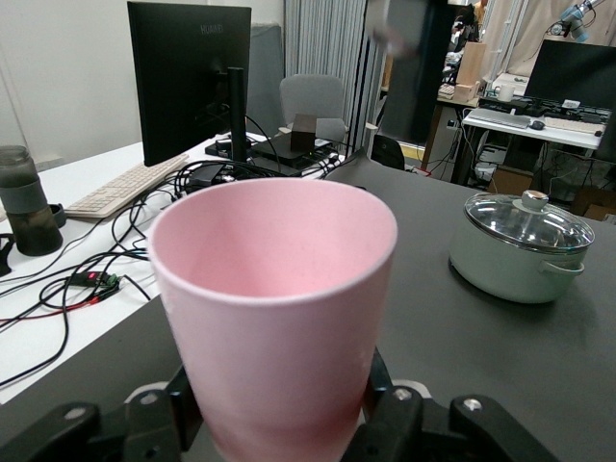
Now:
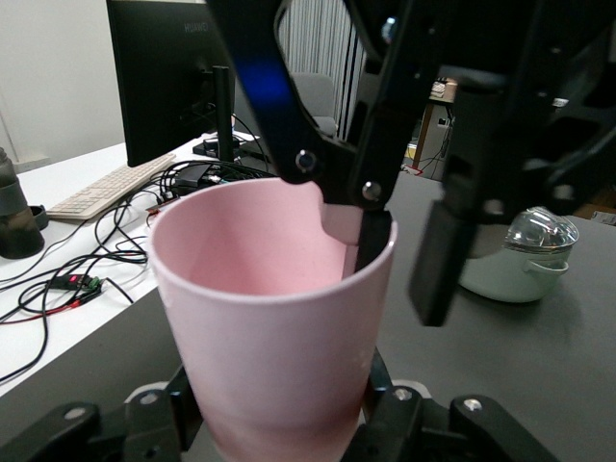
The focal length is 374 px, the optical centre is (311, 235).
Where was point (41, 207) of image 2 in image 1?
[59, 205]
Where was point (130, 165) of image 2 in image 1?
[146, 164]
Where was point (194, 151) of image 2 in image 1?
[207, 151]
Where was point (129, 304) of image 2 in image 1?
[146, 301]
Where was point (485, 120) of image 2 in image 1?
moved
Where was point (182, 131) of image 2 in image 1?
[196, 131]
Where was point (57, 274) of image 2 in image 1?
[76, 271]
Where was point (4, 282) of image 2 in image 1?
[25, 278]
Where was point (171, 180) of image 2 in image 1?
[186, 180]
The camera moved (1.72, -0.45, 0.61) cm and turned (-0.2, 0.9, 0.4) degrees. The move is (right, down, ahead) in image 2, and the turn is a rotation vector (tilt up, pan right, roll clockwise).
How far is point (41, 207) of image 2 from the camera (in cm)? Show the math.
Same point in image 1: (59, 205)
Lens distortion: small
With the camera's turn undone = (59, 205) rotated by (0.2, -0.9, -0.4) degrees = (50, 205)
Disparity in x = 50 - 41 = 9 px, too small to triangulate
Depth by eye ~ 84.0 cm
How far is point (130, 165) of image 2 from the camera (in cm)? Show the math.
Same point in image 1: (146, 164)
Lens distortion: small
With the camera's turn undone = (146, 164) rotated by (0.2, -0.9, -0.4) degrees = (138, 163)
Disparity in x = 138 - 130 = 8 px, too small to triangulate
Depth by eye ~ 80.3 cm
